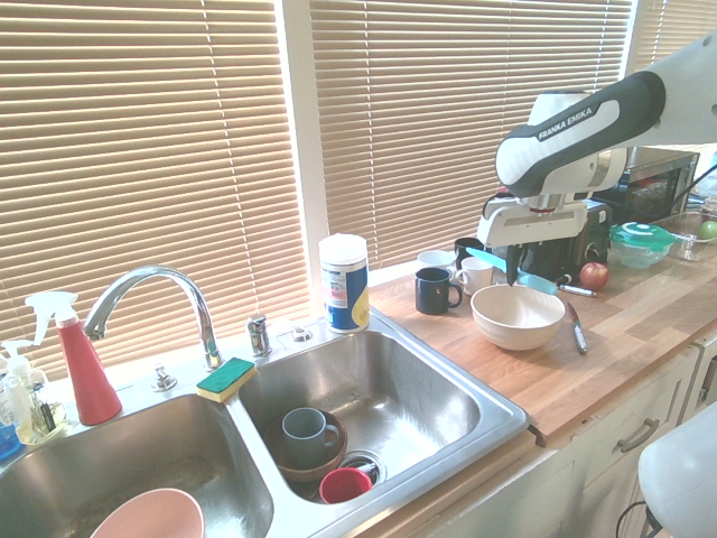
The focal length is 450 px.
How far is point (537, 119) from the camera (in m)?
0.69
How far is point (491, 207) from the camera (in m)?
0.76
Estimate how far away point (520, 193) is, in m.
0.63
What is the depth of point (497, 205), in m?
0.75
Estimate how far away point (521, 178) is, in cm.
60.6
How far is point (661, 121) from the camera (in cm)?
44.2
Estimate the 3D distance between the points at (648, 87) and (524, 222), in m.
0.35
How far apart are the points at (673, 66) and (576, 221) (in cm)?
39.8
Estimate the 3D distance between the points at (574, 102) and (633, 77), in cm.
20.8
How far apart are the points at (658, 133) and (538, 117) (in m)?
0.25
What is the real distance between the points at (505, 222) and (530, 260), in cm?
11.4
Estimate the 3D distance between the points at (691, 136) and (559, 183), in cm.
17.9
